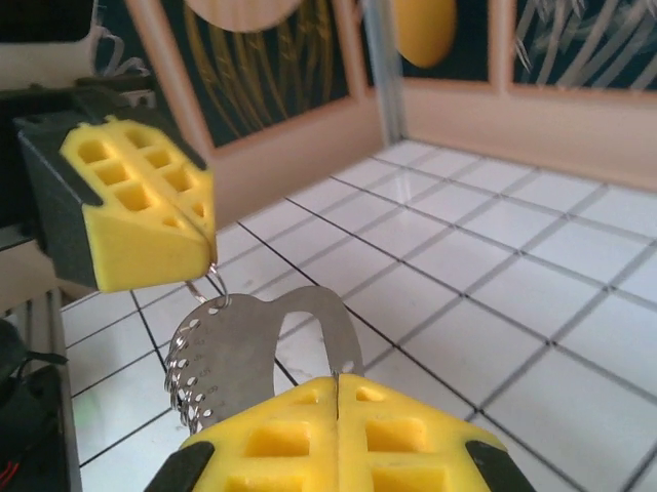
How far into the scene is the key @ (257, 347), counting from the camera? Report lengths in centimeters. The range from the camera to the key @ (257, 347) is 15.0 centimeters.
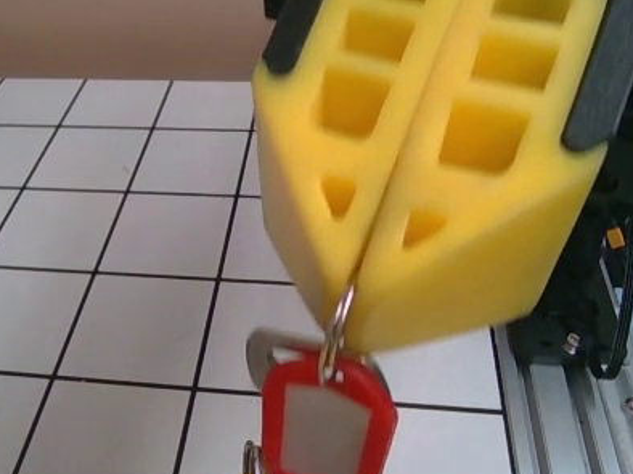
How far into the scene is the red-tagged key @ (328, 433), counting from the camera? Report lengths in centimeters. The range from the camera to the red-tagged key @ (328, 433) is 10.0 centimeters.
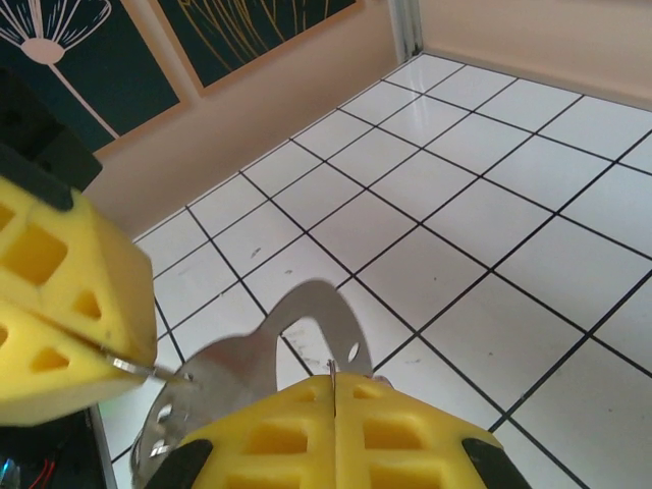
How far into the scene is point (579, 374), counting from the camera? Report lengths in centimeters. The range from the camera to point (579, 374) is 31.5 centimeters.
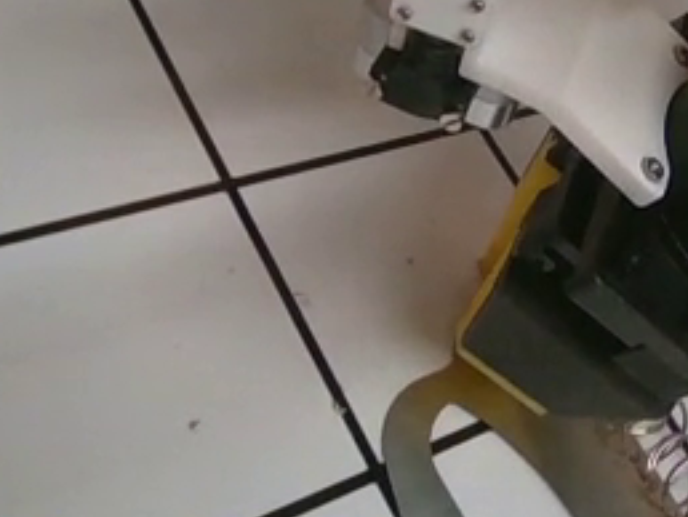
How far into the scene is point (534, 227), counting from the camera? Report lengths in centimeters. The range from the camera to point (534, 227) is 25.3 centimeters.
